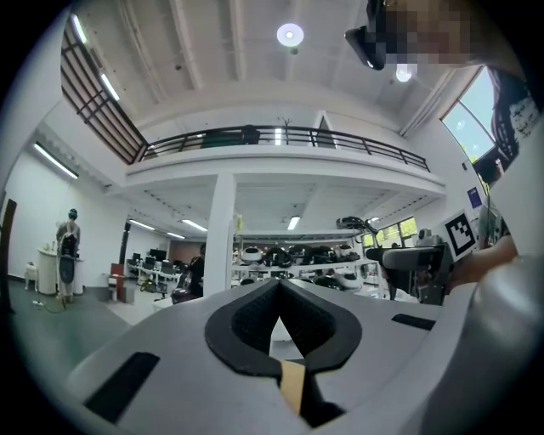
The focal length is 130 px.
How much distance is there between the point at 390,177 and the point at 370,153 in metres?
0.727

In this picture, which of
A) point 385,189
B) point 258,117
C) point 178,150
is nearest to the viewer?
point 178,150

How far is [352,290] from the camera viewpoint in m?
1.351

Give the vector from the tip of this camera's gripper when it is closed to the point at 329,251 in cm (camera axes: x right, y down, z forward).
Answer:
(70.8, 41.0, 148.3)

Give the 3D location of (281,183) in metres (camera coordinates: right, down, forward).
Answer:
(0.126, -0.617, 2.404)

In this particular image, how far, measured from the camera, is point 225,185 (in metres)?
1.613

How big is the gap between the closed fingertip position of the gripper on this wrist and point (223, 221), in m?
1.506

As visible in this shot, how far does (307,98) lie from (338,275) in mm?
4219

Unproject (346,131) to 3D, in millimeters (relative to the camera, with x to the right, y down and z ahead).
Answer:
(1799, -2154, 2655)

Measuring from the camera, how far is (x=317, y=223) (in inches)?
178.51

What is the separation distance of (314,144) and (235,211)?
2.657 metres

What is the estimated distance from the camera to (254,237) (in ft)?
5.900

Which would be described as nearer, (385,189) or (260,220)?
(385,189)

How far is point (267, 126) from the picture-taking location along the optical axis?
225.2 centimetres

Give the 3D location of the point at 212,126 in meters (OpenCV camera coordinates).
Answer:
(-2.533, -3.672, 4.294)

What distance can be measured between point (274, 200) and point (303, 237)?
140.7 cm

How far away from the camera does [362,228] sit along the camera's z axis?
1.551 meters

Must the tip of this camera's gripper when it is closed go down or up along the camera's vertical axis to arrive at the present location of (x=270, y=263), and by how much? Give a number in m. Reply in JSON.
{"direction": "down", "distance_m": 0.478}

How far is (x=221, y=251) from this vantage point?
1377 millimetres

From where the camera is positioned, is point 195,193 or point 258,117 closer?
point 195,193

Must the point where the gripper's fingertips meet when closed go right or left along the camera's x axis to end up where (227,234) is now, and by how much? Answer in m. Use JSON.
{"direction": "left", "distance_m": 0.581}

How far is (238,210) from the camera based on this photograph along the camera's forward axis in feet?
11.503

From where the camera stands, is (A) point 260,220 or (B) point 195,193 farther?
(A) point 260,220

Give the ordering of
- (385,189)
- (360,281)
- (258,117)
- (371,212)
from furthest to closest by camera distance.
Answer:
(258,117)
(371,212)
(385,189)
(360,281)

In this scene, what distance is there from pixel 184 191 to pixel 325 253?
118.48 inches

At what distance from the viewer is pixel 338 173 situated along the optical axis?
5.690 feet

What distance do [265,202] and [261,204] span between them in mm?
159
